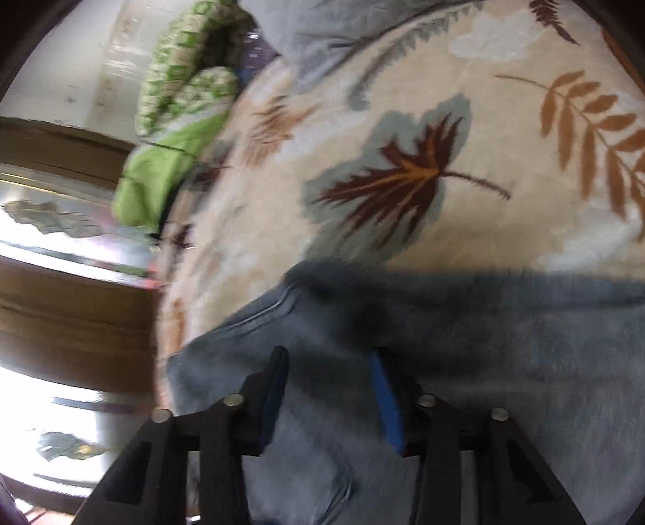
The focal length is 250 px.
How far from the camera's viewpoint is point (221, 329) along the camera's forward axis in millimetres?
176

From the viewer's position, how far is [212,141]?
0.42 metres

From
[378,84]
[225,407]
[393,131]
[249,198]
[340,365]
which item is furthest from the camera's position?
[249,198]

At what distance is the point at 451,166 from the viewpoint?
0.389 ft

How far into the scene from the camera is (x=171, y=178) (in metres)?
0.43

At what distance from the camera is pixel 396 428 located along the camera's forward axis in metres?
0.06

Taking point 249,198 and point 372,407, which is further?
point 249,198

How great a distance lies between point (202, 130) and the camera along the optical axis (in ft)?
1.28

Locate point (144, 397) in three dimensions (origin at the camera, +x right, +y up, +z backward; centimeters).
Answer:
(-68.9, -49.2, -67.3)

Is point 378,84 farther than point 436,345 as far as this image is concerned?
Yes

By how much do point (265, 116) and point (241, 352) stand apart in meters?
0.33

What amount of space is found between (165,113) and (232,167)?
253mm

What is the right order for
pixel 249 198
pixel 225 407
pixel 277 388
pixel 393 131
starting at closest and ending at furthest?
pixel 225 407, pixel 277 388, pixel 393 131, pixel 249 198

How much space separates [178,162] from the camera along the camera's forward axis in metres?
0.41

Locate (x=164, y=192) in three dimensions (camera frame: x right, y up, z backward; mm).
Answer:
(-332, 155, -444)

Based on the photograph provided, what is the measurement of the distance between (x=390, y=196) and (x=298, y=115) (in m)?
0.19

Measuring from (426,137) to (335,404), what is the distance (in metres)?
0.16

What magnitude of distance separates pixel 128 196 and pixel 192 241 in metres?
0.23

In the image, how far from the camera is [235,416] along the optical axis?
0.206ft

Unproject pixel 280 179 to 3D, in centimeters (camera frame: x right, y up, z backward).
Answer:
(-4.2, 8.3, -23.8)

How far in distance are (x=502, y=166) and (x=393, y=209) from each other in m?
0.07

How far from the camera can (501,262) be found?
0.09 m

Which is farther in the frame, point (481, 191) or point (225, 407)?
point (481, 191)
